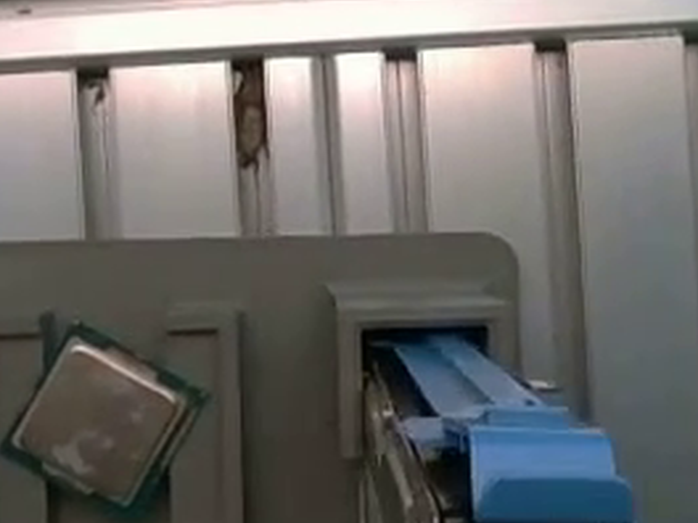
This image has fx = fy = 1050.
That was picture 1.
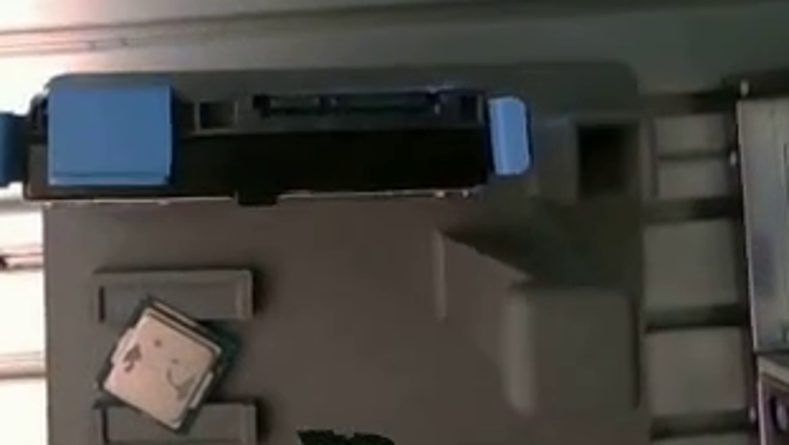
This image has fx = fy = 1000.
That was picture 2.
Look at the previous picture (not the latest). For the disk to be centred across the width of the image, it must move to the left.
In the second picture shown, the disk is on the left.
